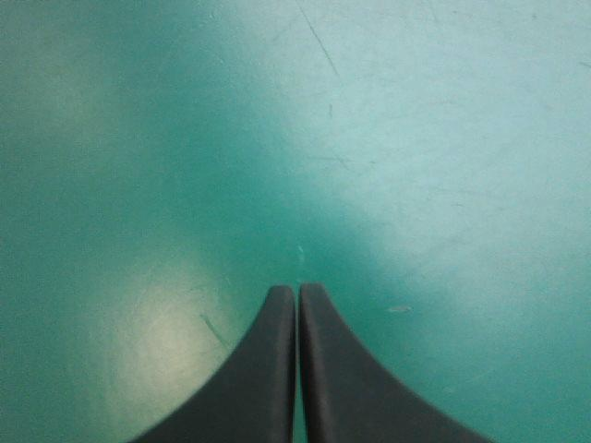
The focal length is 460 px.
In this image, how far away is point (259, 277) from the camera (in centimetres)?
21.5

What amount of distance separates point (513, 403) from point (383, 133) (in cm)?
13.0

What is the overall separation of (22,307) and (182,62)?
0.14 metres

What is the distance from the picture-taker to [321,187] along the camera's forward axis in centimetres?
21.4

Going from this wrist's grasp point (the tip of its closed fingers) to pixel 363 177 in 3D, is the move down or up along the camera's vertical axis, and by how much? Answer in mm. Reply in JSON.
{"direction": "up", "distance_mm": 41}

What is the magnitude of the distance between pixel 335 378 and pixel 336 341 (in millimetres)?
13

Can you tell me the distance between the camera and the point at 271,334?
0.09 metres

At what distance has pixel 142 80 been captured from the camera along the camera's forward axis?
0.23 metres

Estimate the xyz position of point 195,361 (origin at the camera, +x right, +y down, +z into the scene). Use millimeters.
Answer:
(-45, 77, 216)

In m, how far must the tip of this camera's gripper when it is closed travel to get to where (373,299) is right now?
0.10

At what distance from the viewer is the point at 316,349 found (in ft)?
0.28

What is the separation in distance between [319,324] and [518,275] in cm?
14.1

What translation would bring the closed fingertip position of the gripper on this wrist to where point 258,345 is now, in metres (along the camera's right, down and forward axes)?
(-0.008, -0.004, -0.034)

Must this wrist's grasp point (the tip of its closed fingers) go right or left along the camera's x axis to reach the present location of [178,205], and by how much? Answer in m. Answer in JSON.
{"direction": "left", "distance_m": 0.057}

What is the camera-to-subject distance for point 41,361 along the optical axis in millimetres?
225

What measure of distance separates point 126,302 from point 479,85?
194 millimetres

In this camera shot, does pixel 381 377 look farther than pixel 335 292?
No

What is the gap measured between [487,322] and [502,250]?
0.03m

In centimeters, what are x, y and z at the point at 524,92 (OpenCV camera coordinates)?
(10.3, -4.7, 20.3)

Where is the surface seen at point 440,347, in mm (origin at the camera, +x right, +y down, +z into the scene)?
(65, 65, 202)

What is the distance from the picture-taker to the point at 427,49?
21.0 centimetres

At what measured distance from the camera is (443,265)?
20.4cm

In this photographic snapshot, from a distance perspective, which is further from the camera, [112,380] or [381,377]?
[112,380]

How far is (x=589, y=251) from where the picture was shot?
0.642ft

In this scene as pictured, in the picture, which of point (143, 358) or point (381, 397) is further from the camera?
point (143, 358)
